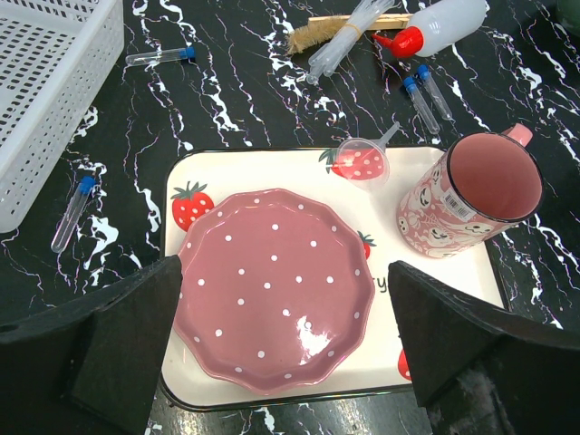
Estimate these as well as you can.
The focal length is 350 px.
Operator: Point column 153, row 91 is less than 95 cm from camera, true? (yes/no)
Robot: Yes
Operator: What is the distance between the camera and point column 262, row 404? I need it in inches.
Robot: 12.3 in
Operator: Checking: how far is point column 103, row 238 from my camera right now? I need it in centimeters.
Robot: 36.5 cm
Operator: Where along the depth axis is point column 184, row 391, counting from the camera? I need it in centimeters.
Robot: 30.6 cm
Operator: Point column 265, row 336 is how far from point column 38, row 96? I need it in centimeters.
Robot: 29.2 cm
